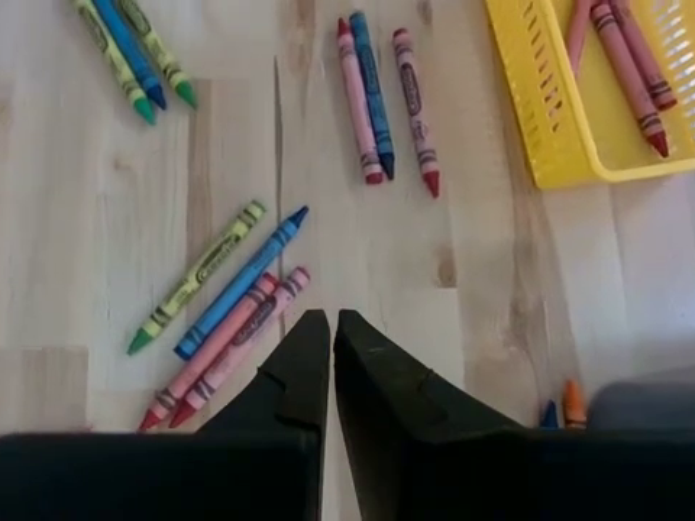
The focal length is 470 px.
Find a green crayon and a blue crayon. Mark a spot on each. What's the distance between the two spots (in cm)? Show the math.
Green crayon: at (178, 80), depth ≈ 23.4 cm
Blue crayon: at (288, 229), depth ≈ 22.5 cm
Offset across the image ≈ 9.3 cm
Depth offset = 23.4 − 22.5 = 0.9 cm
Distance = √(offset across the image² + depth offset²) = √(9.3² + 0.9²) = 9.3 cm
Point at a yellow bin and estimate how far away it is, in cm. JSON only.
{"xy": [588, 146], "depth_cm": 18.7}
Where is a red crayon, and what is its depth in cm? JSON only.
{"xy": [617, 38], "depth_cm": 25.2}
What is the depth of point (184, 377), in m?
0.208
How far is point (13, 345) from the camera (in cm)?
21.3
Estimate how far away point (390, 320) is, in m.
0.227
